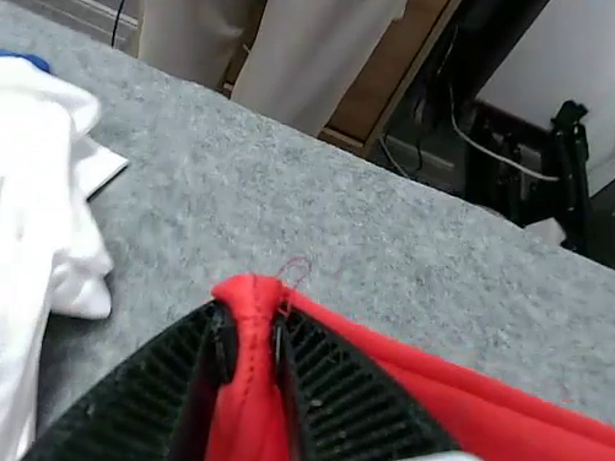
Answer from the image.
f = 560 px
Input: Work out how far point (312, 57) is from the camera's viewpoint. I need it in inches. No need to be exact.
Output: 24
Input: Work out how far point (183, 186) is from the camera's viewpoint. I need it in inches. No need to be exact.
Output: 13
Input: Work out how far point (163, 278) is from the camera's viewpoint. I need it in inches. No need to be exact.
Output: 11
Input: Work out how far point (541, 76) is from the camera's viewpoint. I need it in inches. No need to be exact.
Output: 52
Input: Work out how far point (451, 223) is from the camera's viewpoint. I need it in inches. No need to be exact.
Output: 14
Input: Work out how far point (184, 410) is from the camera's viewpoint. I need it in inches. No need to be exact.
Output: 4
